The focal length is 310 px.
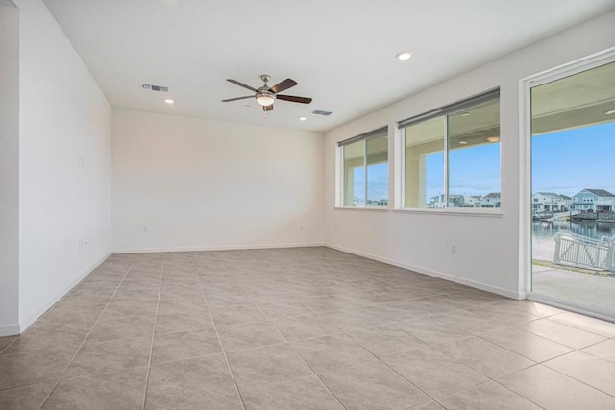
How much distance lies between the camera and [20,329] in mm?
2352

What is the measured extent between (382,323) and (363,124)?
4332mm

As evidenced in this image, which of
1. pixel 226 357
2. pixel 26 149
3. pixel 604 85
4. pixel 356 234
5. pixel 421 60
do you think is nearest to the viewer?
pixel 226 357

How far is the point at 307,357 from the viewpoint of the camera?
2027 mm

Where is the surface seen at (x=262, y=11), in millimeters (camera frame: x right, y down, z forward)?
(-400, -1738, 2818)

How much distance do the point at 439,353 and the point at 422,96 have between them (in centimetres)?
375

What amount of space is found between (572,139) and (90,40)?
5.10m

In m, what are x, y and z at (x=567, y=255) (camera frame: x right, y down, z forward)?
(2.68, 0.53, 3.25)

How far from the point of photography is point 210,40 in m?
3.33

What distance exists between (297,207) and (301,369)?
5.59 m

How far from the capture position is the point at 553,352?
213 centimetres

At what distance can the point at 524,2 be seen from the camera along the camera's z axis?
2.62 meters

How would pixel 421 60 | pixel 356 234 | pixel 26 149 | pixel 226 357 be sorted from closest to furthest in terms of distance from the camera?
pixel 226 357, pixel 26 149, pixel 421 60, pixel 356 234

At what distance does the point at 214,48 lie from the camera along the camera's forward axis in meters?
3.49

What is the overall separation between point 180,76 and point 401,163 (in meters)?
3.58

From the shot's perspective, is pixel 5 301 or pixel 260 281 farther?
pixel 260 281

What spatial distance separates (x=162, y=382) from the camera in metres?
1.73

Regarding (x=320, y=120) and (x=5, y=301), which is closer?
(x=5, y=301)

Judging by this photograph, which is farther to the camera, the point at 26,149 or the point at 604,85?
the point at 604,85

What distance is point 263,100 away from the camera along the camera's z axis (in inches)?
160

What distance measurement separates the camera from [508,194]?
3.47 metres

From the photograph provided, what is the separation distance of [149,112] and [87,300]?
4.10 m

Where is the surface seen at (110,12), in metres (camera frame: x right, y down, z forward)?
(-1.79, -1.76, 2.86)
